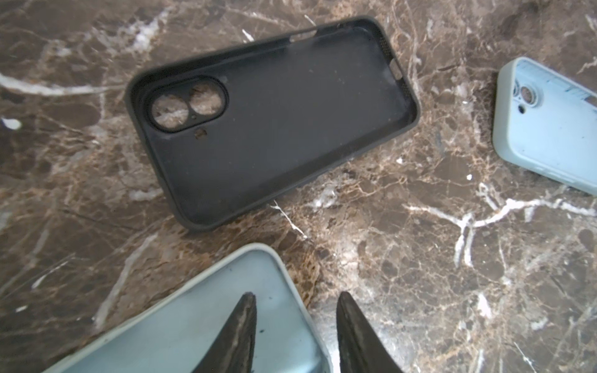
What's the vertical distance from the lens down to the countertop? It's 111 millimeters up.
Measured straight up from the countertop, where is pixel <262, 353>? It's 0 millimeters up.
